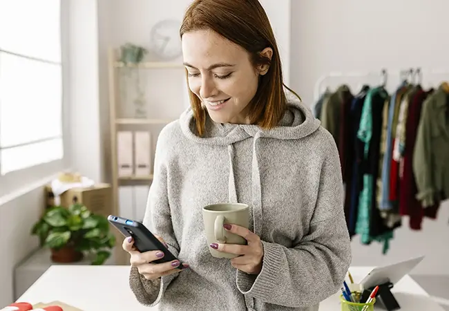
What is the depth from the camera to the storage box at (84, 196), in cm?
297.9
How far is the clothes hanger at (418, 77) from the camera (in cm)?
366.2
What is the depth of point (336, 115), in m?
3.38
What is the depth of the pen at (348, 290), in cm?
127.9
